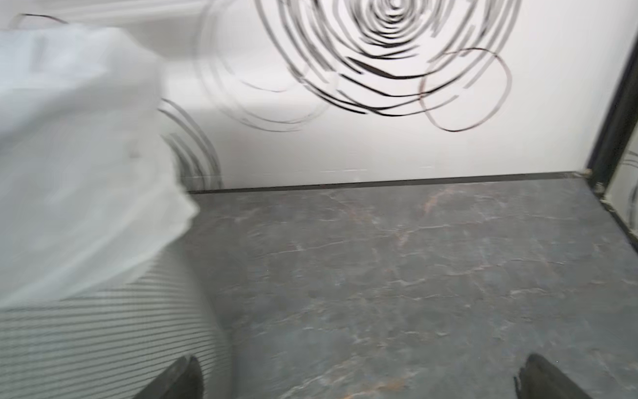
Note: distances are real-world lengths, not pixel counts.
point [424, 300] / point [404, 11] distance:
32 cm
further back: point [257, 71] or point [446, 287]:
Point [257, 71]
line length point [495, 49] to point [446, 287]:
29 cm
